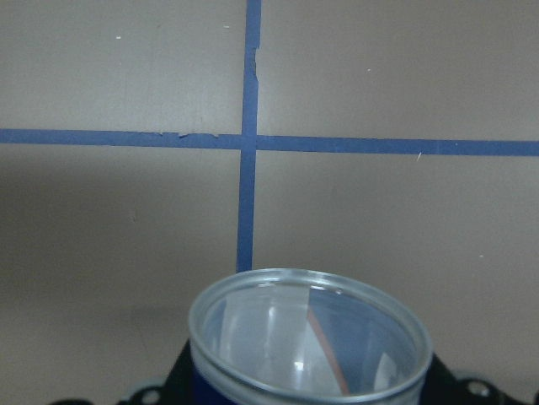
**Question:** Are the gripper fingertips closer than 18 mm to the tennis ball bucket @ (283, 337)? Format: JSON
**Answer:** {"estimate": false}

